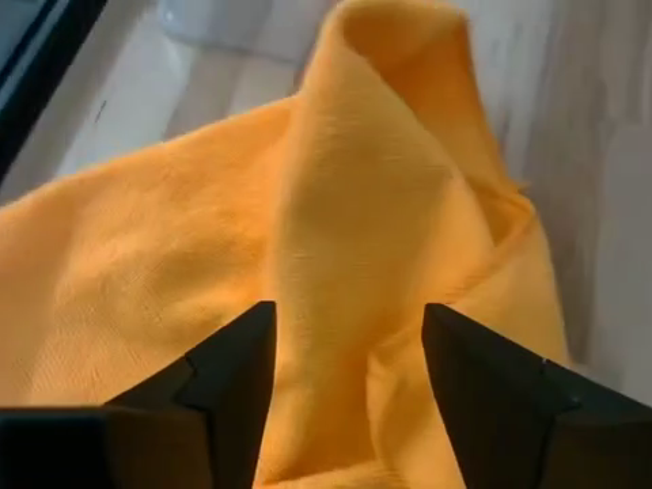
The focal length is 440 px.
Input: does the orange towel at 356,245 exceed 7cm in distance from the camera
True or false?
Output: True
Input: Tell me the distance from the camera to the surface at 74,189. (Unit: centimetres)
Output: 18.0
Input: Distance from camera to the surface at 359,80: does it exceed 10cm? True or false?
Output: True
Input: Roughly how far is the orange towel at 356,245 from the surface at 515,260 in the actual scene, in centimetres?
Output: 5.6
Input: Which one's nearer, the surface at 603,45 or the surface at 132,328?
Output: surface at 132,328
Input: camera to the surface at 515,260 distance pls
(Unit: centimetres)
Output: 15.5
